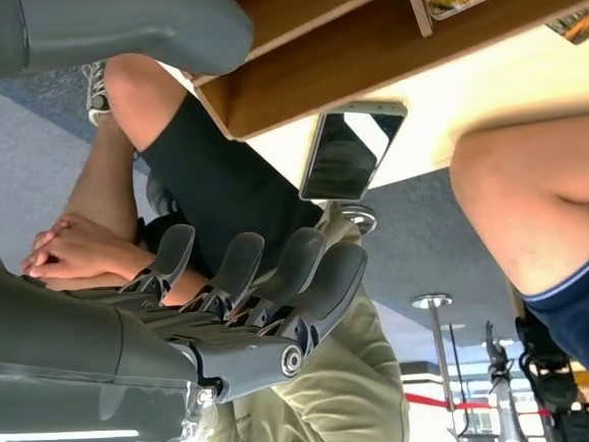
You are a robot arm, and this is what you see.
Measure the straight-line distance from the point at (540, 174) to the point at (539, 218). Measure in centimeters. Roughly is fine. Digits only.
4
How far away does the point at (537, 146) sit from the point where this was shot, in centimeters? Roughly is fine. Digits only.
40
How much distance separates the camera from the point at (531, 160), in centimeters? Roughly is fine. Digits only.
39
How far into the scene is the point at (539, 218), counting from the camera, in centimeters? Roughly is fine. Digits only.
40
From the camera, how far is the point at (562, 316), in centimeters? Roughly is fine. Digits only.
43
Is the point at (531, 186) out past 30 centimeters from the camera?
yes
